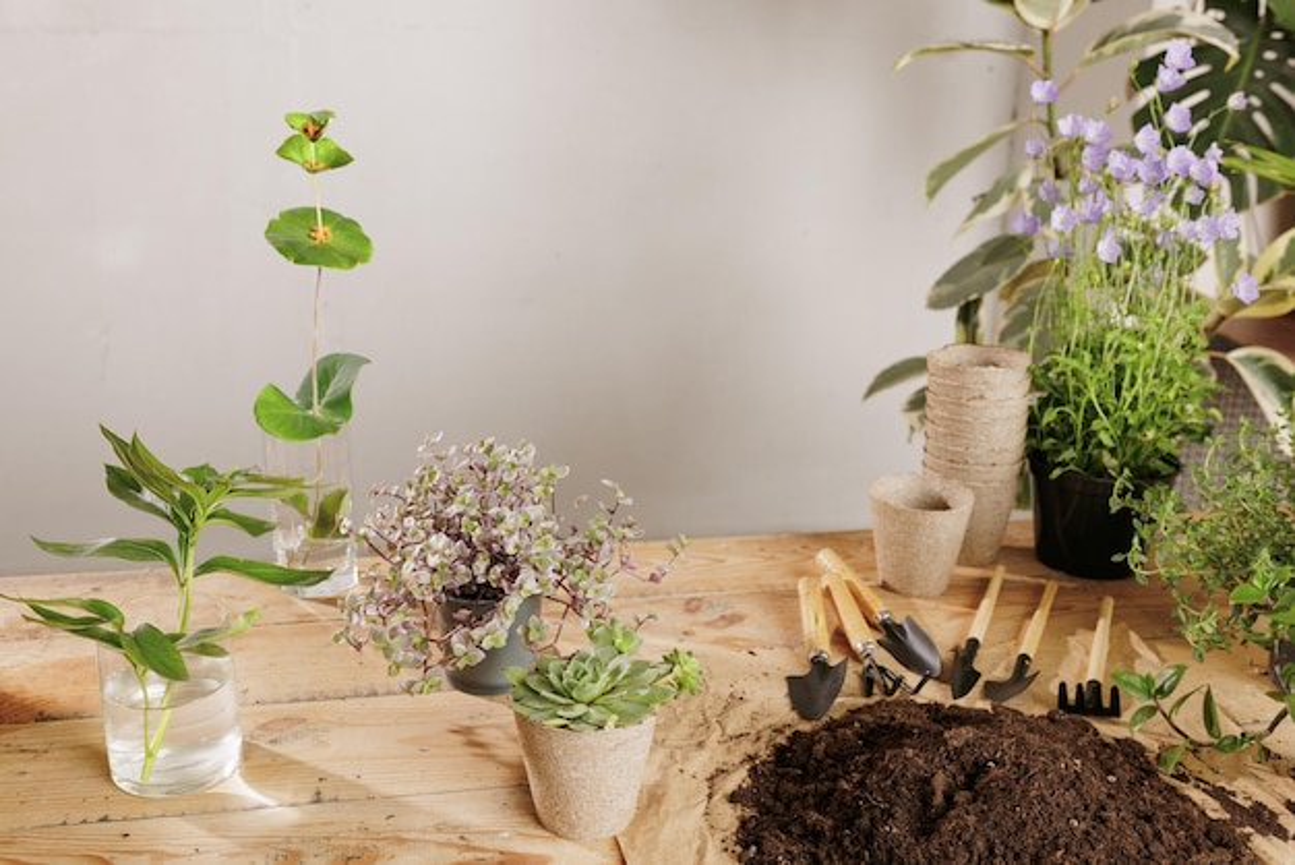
please estimate depth for the biodegradable peat pot at [584, 774]
Give it in metres. Return JSON.
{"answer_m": 1.08}
Give me the range from the camera to the gardening tool at [820, 663]. Give it in metres. Return JSON.
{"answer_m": 1.27}
Camera-to-stacked peat pot at [979, 435] range in metres? Return JSON.
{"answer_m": 1.45}
Estimate the camera's range to the black plastic plant pot at [1080, 524]. Give it in metres. Return JSON.
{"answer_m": 1.45}
What depth would a depth sensor at the camera report for the point at [350, 729] in metres? Return JSON.
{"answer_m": 1.21}
Please give distance of the small glass vase at [170, 712] from the biodegradable peat pot at [584, 774]. Give it in metres. Return JSON.
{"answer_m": 0.26}
